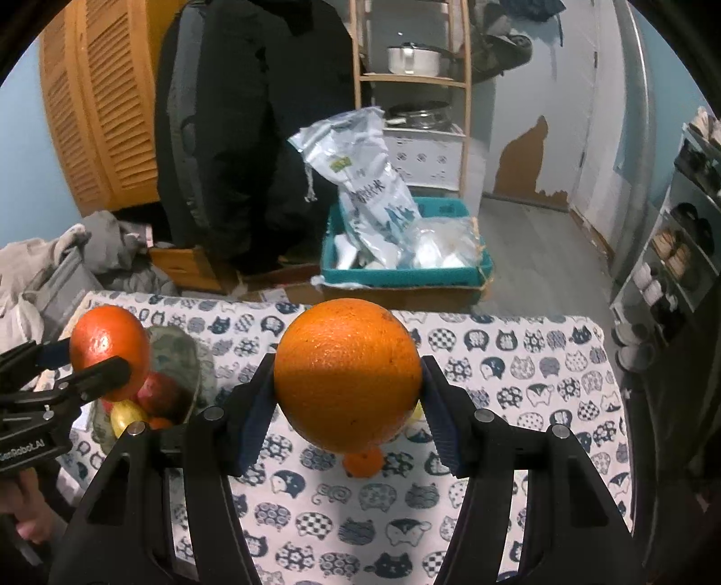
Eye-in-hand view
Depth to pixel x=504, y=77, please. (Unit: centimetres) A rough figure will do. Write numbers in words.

Ninety-three centimetres.

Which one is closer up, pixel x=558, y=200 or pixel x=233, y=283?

Pixel x=233, y=283.

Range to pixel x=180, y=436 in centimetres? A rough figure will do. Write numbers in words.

Seven centimetres.

